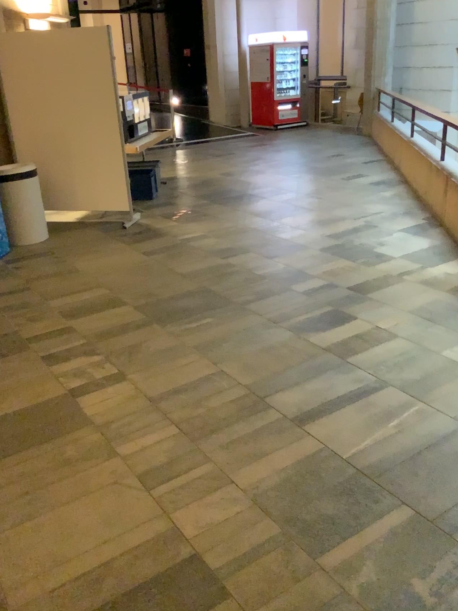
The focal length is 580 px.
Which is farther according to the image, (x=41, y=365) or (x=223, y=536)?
(x=41, y=365)

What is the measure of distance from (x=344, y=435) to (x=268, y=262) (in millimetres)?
2404

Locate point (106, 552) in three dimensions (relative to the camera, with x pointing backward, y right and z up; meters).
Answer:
(-2.05, -0.43, -0.87)

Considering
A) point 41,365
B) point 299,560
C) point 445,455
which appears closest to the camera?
point 299,560

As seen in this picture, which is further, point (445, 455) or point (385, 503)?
point (445, 455)

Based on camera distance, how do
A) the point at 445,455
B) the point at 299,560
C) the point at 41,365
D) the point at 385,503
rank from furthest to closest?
the point at 41,365 → the point at 445,455 → the point at 385,503 → the point at 299,560

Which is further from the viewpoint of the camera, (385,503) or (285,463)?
(285,463)

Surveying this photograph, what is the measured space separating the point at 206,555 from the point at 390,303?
7.81 ft

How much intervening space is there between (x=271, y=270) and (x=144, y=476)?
99.1 inches

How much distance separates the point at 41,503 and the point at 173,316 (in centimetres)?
178

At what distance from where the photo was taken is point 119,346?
3.51m

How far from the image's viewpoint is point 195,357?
3.34 m

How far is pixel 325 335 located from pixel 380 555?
5.47ft

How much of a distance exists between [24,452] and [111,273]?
7.71 feet

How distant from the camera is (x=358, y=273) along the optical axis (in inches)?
175

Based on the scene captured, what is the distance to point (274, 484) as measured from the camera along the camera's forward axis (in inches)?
91.4

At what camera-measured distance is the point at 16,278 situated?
15.7ft

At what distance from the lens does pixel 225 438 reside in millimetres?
2629

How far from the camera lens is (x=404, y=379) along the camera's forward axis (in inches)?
118

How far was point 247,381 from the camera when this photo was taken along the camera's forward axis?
307cm

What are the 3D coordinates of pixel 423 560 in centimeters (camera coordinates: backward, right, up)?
(-194, 65, -85)

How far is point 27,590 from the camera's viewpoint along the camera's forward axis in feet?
6.30

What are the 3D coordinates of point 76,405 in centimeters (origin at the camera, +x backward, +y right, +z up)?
(-293, -77, -51)
